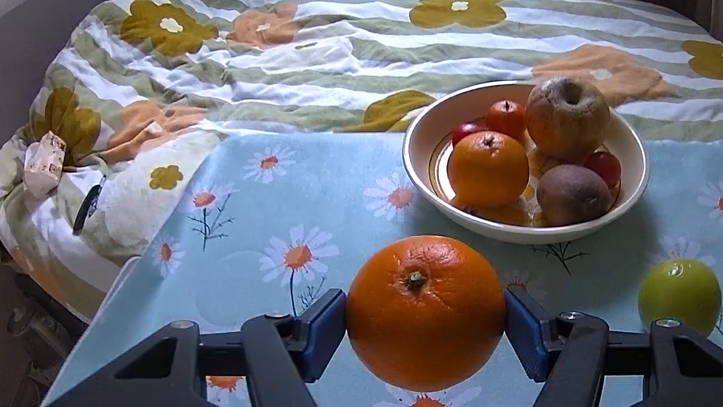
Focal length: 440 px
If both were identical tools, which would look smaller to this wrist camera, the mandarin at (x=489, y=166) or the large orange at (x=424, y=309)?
The mandarin
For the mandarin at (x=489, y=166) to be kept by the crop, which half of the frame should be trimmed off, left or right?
Left
